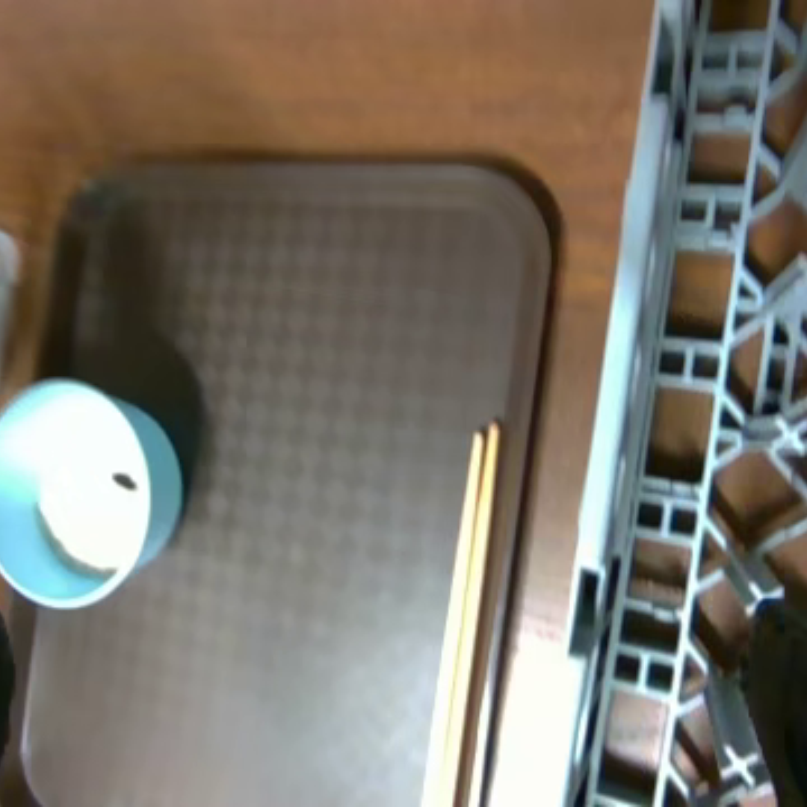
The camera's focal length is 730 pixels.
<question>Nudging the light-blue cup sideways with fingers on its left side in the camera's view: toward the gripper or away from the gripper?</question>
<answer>toward the gripper</answer>
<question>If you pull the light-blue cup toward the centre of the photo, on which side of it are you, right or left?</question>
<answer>right</answer>
